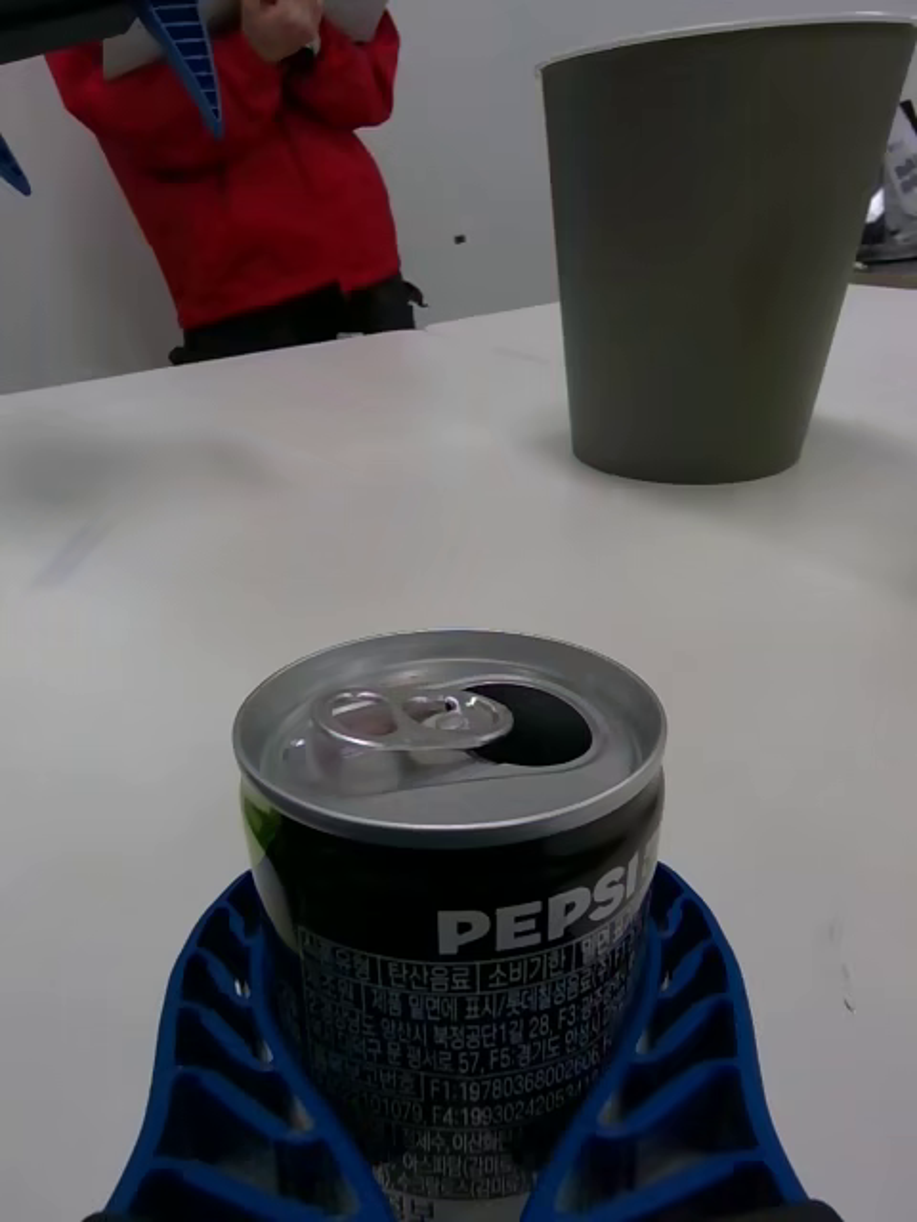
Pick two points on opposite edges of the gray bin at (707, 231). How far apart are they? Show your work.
Real size ≈ 16.4 cm
Edges: (560, 268), (857, 244)
Size in pixels = √((857 - 560)² + (268 - 244)²) = 298 px
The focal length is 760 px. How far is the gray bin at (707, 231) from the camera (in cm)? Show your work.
Distance from the camera = focal length × real size / size in pixels = 760 × 16.4 / 298 = 41.8 cm
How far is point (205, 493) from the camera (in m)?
0.499
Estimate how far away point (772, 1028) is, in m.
0.170
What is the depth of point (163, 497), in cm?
49.5
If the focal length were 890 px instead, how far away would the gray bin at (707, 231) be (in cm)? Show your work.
Distance from the camera = focal length × real size / size in pixels = 890 × 16.4 / 298 = 49.0 cm
